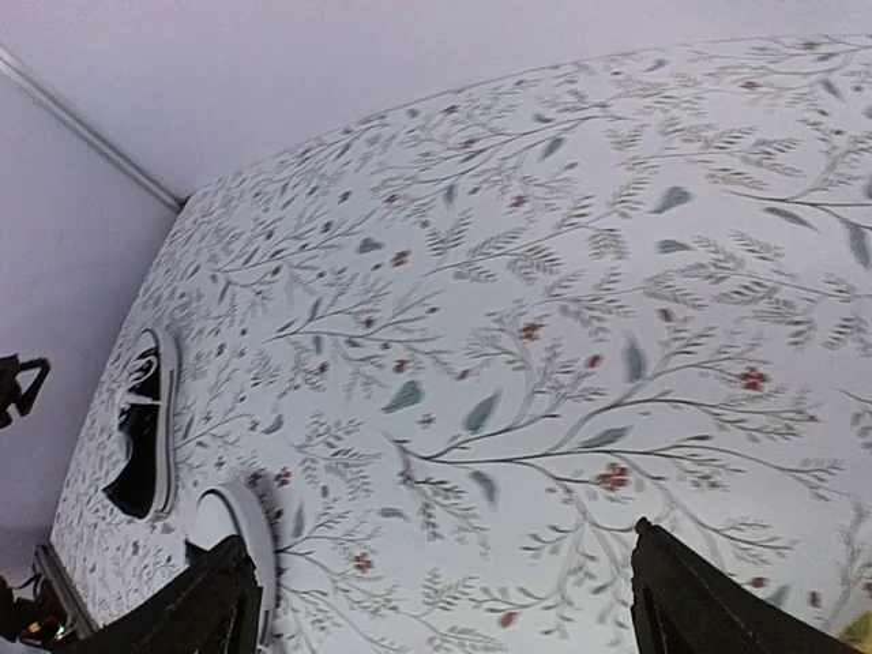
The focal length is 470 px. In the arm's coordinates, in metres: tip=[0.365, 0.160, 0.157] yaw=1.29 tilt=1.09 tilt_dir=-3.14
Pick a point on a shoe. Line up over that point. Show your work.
Shoe: pixel (141, 491)
Spot straight below the gripper: (589, 568)
Error right in the picture ≈ -0.397 m
Error up in the picture ≈ 0.064 m
Picture right, in the arm's axes = (cos(yaw), sin(yaw)) = (cos(1.29), sin(1.29)) = (0.277, 0.961)
Picture up, in the arm's axes = (-sin(yaw), cos(yaw)) = (-0.961, 0.277)
Move = error right · picture right + error up · picture up = -0.397 · (0.277, 0.961) + 0.064 · (-0.961, 0.277) = (-0.171, -0.364) m
Target = tip + move = (0.365, 0.160) + (-0.171, -0.364) = (0.194, -0.204) m
Distance to move = √((-0.171)² + (-0.364)²) = 0.402 m
Lined up before moving (within 0.02 m)? 0.402 ≥ 0.02, so no
